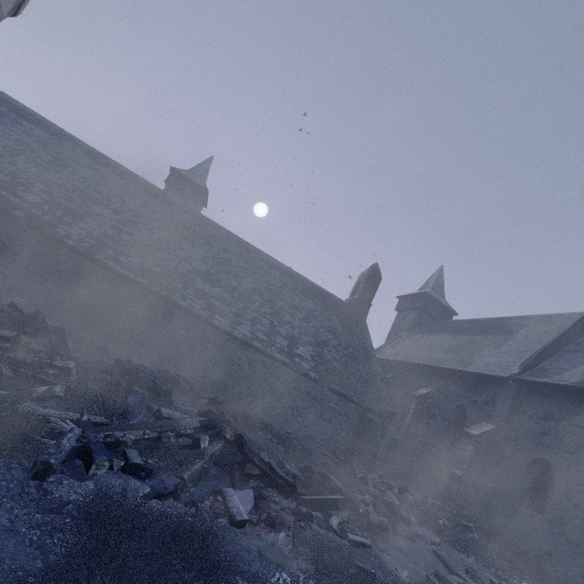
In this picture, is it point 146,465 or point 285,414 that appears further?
point 285,414

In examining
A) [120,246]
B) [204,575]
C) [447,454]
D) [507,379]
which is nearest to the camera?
[204,575]

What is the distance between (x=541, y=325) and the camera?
1772 centimetres

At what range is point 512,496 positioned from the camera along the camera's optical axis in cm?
1206

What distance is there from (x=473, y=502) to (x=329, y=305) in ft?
39.9

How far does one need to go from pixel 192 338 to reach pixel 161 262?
4.03 metres

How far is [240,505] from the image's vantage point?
4.69m

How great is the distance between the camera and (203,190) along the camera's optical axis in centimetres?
3097

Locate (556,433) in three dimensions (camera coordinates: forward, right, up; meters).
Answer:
(11.88, 10.75, -5.77)

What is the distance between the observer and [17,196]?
11789mm

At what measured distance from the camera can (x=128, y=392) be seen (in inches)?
240

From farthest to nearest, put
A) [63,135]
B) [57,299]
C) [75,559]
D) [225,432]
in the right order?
[63,135]
[57,299]
[225,432]
[75,559]

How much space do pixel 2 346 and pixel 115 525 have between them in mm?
4399

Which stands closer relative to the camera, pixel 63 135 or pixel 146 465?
pixel 146 465

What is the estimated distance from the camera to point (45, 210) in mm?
12055

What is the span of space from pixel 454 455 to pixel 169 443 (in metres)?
15.7

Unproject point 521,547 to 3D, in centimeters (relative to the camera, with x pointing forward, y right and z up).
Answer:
(1101, 865, -961)

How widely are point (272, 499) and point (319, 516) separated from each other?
1194 mm

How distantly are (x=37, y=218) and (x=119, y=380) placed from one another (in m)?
9.14

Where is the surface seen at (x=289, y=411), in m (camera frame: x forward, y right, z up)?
(13.17, -0.10, -5.41)

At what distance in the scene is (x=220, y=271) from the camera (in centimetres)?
1575

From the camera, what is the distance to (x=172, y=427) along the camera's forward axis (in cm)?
529

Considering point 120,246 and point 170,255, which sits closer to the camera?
point 120,246
